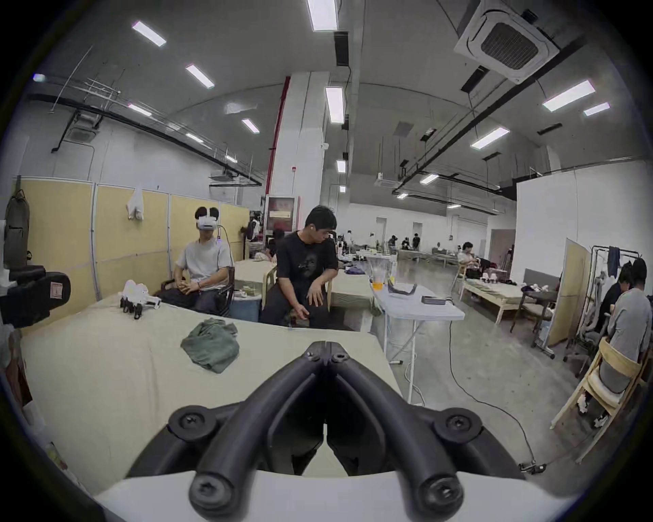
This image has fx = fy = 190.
[request] How far off is the point at <195, 258> from whoever took this picture?
A. 1.4 m
B. 0.8 m
C. 2.5 m
[reply] A.
[request] What depth would a depth sensor at the camera report for the point at <460, 403>?
A. 2.0 m
B. 0.9 m
[reply] B.
[request] From where the camera is, is the point at <265, 292> the more distant one compared to the point at <165, 279>?
A. Yes
B. No
[reply] B.
[request] Please identify which of the point at <230, 173> and the point at <179, 318> is nearest the camera.
A. the point at <230, 173>
B. the point at <179, 318>
[reply] B.
[request] How far away from the viewer does the point at <380, 226> sit?
A. 27.9 m
B. 15.6 m
C. 4.9 m
D. 8.8 m
[reply] D.
